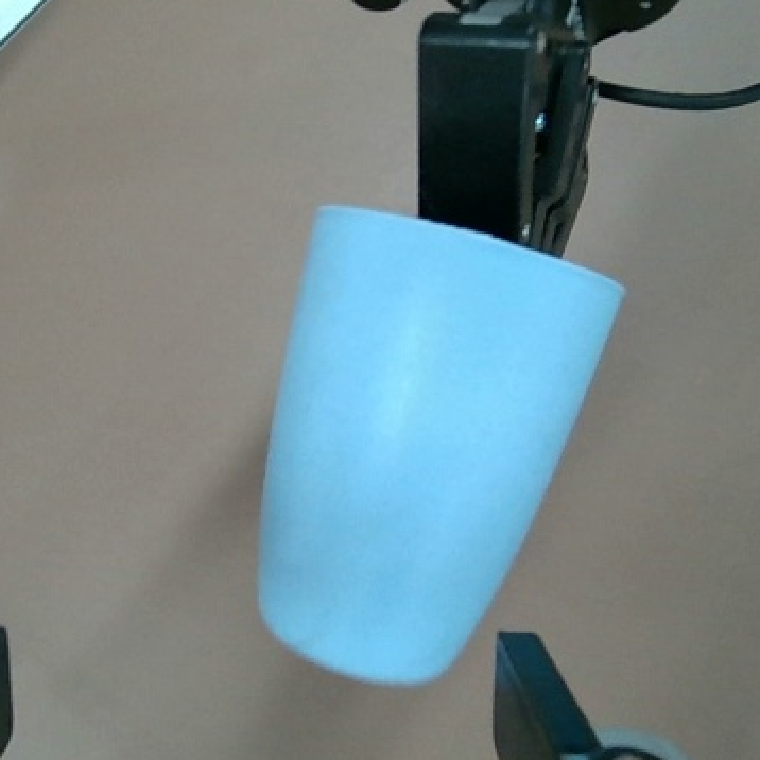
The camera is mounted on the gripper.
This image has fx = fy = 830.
Judging by eye, the cup at (x=446, y=344) is 9.0 inches from the camera.
In the plane perpendicular to the gripper's axis, the tool must move to align with the cup at (x=446, y=344) by 2.0 inches to the right and 2.5 inches up.
